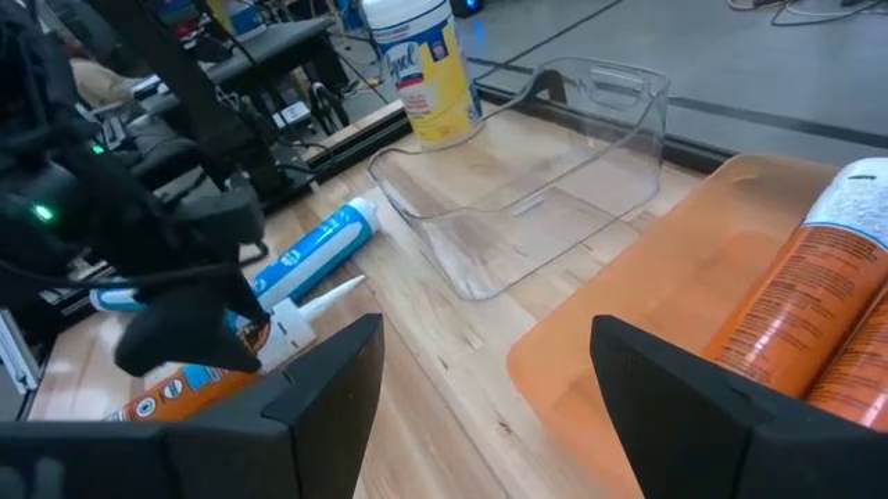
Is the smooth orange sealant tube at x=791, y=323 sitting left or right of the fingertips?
Right, judging by the image.
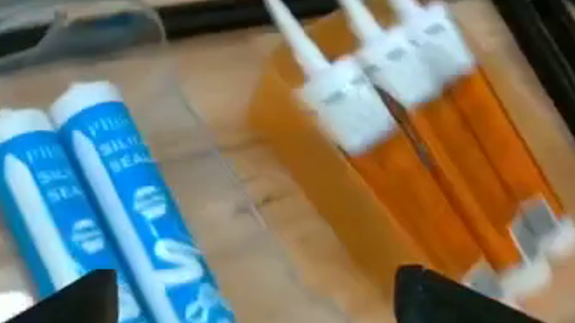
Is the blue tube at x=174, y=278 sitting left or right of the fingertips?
Left, judging by the image.
